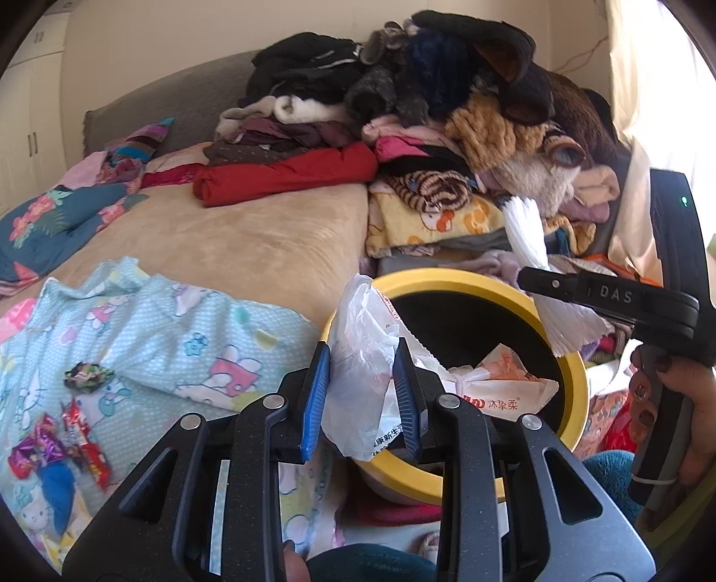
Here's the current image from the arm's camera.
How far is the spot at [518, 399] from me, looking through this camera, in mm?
134
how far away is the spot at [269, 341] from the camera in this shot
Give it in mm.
266
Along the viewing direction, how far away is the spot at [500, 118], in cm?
54.2
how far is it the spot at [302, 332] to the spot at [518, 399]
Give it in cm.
22.9
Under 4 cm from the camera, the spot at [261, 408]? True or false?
False.
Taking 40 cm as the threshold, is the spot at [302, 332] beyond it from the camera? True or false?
False.
